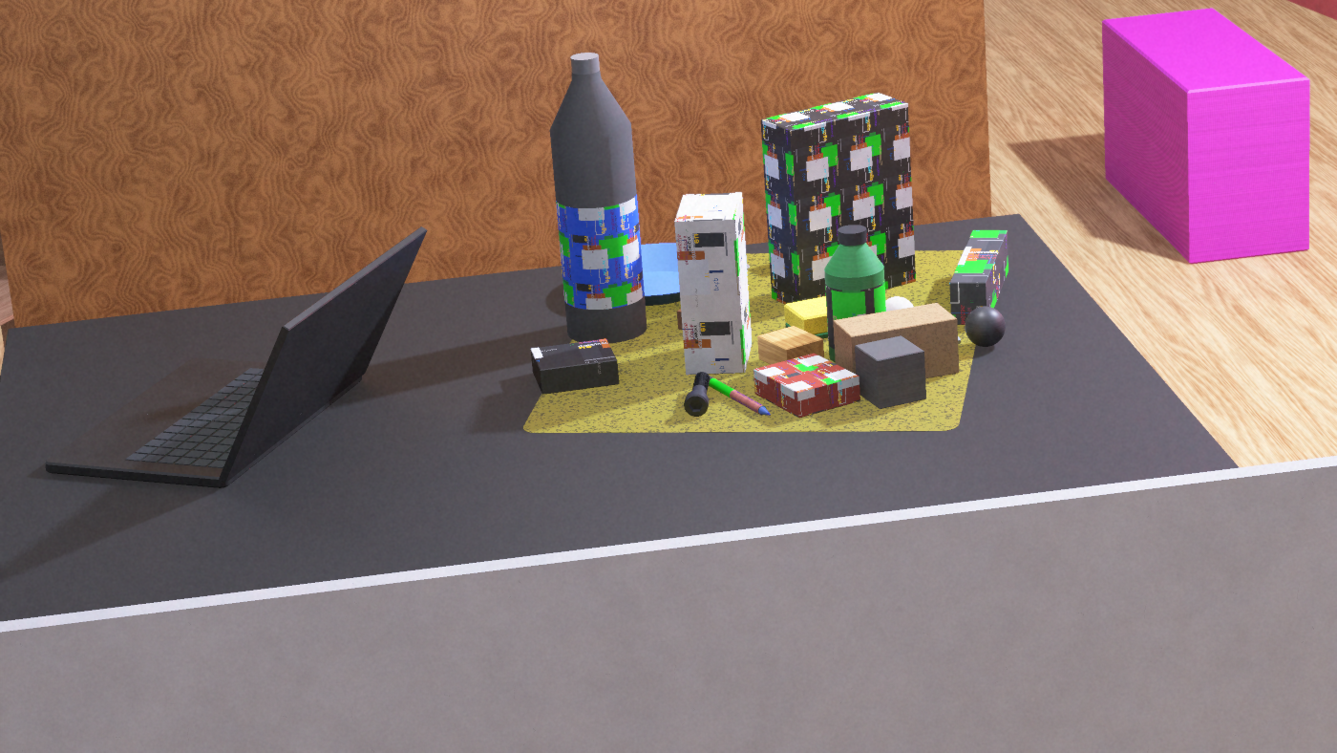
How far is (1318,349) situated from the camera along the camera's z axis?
16.068 ft

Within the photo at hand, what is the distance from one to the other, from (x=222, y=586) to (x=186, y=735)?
369 millimetres

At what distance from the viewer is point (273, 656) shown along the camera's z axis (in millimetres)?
2462

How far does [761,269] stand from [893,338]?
16.87 inches

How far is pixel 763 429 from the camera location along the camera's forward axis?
309.8 cm

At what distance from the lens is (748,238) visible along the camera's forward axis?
3.86 m

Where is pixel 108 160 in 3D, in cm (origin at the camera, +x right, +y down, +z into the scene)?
(-67.2, -25.9, 370.9)

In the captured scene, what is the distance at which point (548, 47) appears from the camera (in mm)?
3740

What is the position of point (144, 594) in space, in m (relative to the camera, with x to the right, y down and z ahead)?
(-0.478, 0.199, 2.825)

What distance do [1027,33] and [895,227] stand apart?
350.0 cm

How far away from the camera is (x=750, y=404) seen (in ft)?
10.32

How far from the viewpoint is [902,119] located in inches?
134.55

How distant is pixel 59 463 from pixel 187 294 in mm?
689

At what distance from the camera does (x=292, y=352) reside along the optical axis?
3010 mm

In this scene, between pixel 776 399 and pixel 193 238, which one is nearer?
pixel 776 399

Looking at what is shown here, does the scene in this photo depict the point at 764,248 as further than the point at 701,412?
Yes

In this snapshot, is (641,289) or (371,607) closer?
(371,607)
